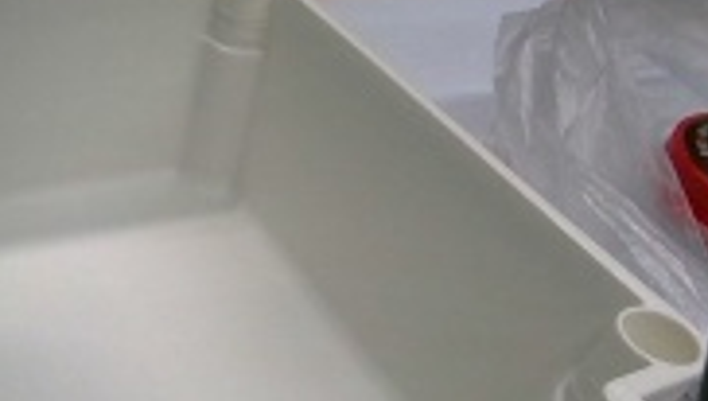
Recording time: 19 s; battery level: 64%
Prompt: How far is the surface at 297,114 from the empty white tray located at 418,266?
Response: 0.068 metres

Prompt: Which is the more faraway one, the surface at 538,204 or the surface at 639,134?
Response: The surface at 639,134

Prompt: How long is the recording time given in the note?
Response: The recording time is 19 s.

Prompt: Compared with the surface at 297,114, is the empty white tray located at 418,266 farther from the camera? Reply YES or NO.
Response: NO

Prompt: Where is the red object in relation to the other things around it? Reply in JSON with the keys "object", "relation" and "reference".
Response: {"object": "red object", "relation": "next to", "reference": "clear plastic"}

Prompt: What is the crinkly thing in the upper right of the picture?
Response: It looks like a clear plastic bag or wrapping.

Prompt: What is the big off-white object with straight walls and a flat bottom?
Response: An empty plastic box

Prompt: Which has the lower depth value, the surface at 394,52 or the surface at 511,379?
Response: The surface at 511,379

